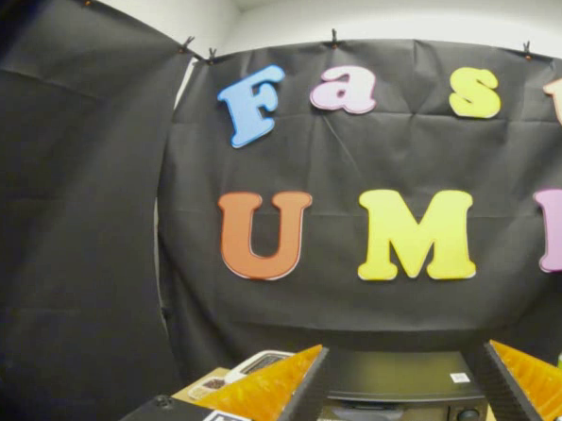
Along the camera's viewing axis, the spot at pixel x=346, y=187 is 96.0 centimetres out.
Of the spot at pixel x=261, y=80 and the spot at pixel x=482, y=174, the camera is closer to the spot at pixel x=482, y=174.
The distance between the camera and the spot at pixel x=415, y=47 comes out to 98.5 centimetres.
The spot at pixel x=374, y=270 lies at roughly 86.2 centimetres from the camera.
